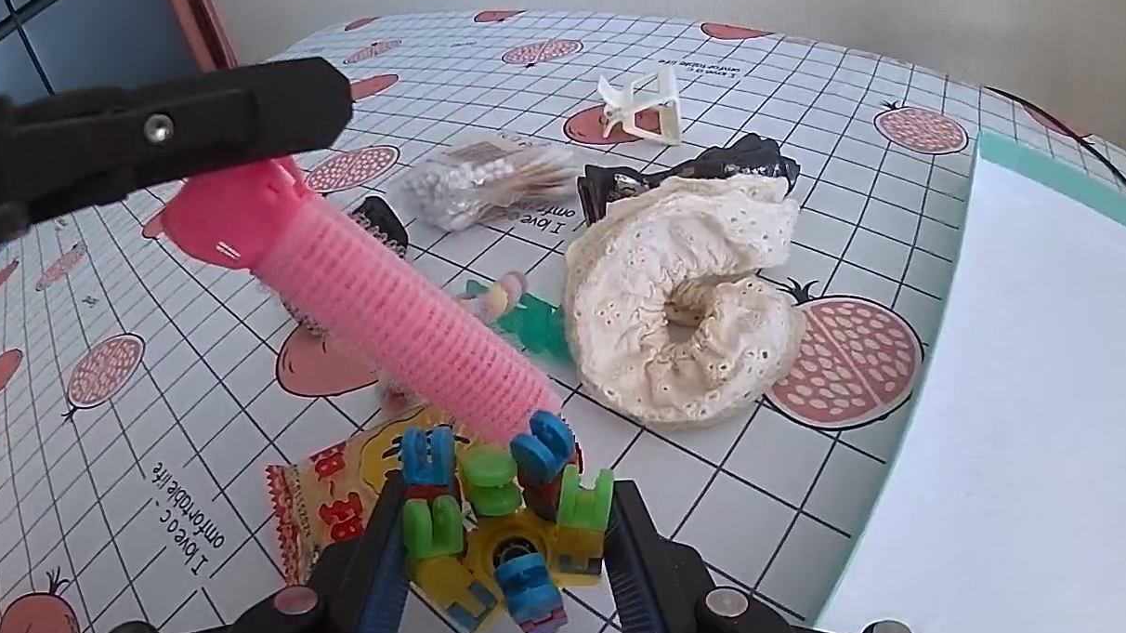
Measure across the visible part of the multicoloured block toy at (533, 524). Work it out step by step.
Physical size: about 3.7 cm
Edges: (402, 524), (607, 524)
Apparent size = 607 - 402 = 205 px
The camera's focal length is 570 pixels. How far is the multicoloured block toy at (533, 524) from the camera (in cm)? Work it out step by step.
Depth = focal length * physical size / apparent size = 570 * 3.7 / 205 = 10.3 cm
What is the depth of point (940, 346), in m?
0.137
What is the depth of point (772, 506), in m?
0.152
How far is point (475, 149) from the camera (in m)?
0.277
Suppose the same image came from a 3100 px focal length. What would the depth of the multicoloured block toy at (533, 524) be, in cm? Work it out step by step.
Depth = focal length * physical size / apparent size = 3100 * 3.7 / 205 = 56.0 cm
